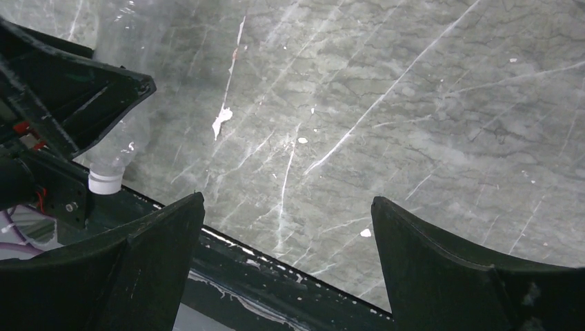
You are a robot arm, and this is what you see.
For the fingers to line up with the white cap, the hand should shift 0.216 m left.
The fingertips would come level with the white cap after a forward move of 0.118 m.
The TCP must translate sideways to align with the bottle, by 0.153 m left.
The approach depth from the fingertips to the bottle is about 0.209 m.
